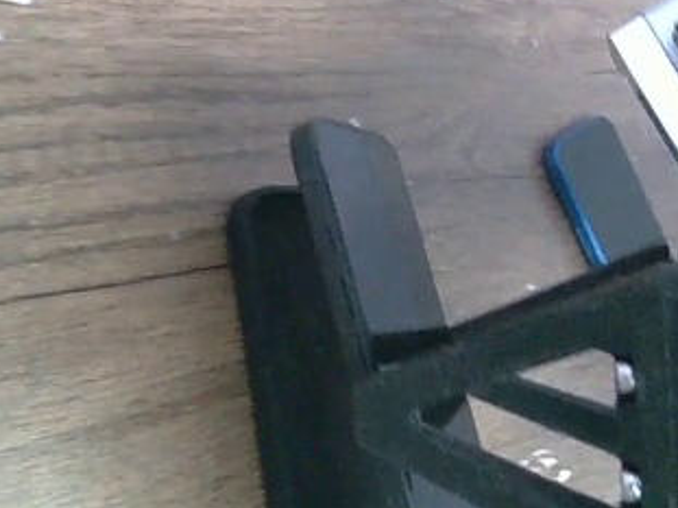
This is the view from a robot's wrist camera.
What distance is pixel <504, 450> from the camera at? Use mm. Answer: 360
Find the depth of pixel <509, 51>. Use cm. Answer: 43.0
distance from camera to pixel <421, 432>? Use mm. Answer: 198
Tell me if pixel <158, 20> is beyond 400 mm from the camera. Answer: no
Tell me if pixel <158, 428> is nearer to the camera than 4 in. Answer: no
